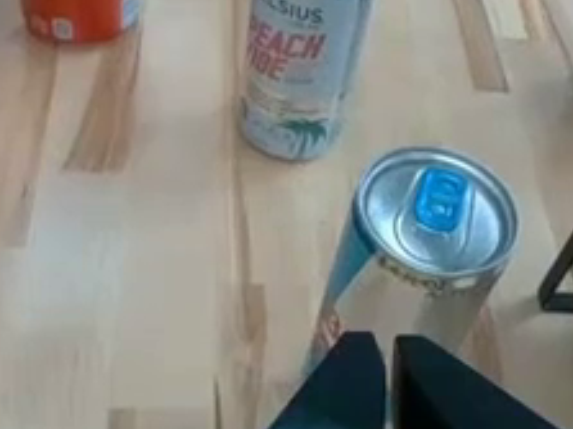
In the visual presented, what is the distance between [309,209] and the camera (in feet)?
1.39

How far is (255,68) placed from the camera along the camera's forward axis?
408 millimetres

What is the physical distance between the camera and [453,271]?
0.24 m

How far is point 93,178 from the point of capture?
420mm

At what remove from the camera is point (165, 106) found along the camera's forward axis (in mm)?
458

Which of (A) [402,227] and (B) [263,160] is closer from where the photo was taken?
(A) [402,227]

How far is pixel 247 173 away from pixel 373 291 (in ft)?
0.62

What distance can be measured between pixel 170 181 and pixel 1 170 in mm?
83

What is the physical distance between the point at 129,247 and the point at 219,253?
0.04 m

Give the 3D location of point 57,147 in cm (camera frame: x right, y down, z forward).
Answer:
(-11.5, -3.4, 43.0)

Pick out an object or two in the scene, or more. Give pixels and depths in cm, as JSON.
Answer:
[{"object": "thin black shelf post", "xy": [571, 242], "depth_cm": 37.2}]

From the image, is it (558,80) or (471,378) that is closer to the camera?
(471,378)

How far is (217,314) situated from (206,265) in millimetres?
28

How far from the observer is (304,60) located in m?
0.39

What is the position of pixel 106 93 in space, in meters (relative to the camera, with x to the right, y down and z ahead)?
(-0.097, -0.065, 0.460)

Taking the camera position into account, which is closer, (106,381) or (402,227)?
(402,227)

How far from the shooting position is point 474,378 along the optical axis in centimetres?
8.8

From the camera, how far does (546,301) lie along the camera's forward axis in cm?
40.0
